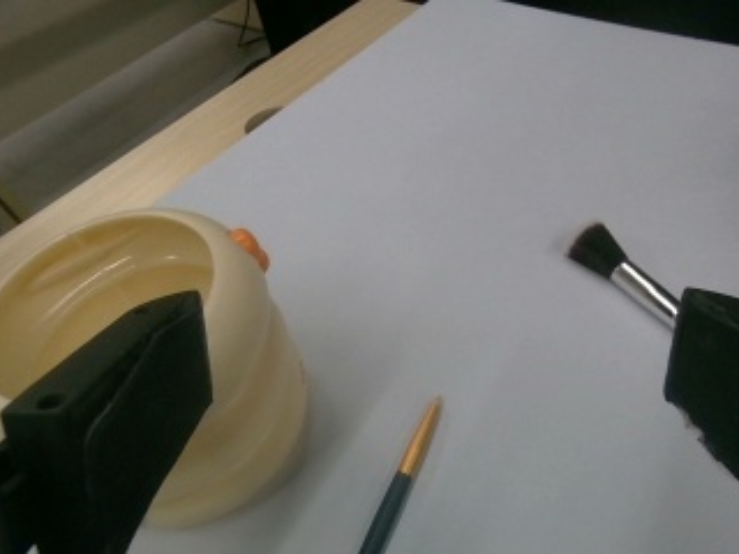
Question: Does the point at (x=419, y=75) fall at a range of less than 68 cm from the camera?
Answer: Yes

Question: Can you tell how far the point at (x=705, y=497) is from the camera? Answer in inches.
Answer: ~7.7 in

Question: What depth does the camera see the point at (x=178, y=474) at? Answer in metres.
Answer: ~0.173 m

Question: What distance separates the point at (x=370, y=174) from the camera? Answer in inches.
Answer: ~13.6 in

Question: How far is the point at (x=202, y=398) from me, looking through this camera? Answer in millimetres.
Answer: ~91 mm

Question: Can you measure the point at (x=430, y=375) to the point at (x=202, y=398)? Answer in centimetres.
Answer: ~16.7 cm

